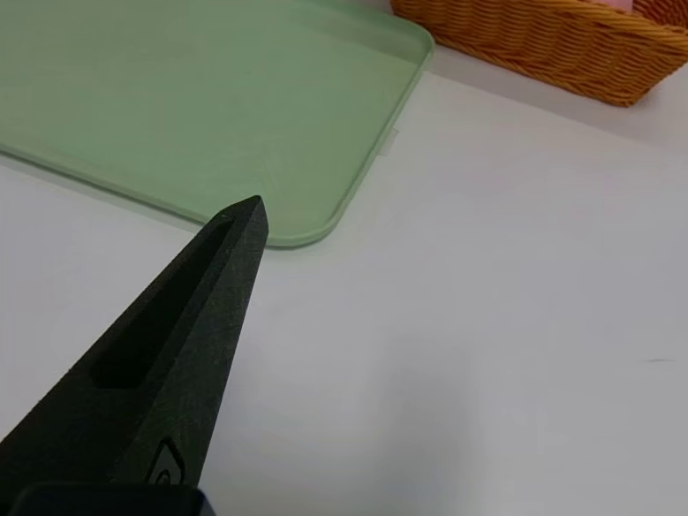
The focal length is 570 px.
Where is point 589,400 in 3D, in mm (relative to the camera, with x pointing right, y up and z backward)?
(127, -74, -283)

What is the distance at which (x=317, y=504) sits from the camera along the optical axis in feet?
0.815

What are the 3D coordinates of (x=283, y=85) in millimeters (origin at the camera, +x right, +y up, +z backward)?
(-43, 125, -423)

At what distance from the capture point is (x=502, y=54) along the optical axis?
459 millimetres

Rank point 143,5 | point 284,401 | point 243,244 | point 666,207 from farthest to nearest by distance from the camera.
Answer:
1. point 143,5
2. point 666,207
3. point 284,401
4. point 243,244

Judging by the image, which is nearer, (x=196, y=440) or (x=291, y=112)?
(x=196, y=440)

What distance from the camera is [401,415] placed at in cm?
27.4

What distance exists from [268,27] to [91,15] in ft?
0.419

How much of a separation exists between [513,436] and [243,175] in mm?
218

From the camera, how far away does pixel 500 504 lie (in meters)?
0.250

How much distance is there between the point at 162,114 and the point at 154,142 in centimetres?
2.8

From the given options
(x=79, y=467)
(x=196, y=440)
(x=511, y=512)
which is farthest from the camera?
(x=511, y=512)

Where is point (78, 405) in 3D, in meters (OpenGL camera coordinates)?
(-0.032, -0.018, -0.076)

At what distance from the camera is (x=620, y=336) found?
309 millimetres

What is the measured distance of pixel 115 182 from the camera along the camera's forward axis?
346 mm

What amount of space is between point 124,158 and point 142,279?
0.091 m

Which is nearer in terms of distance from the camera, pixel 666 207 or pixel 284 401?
pixel 284 401

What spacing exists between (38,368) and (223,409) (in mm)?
84

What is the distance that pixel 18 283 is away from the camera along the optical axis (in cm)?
30.8

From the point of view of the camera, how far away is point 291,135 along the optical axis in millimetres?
390

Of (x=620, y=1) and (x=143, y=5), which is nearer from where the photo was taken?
(x=620, y=1)

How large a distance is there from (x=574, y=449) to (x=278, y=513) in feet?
0.457

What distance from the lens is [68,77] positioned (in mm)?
406
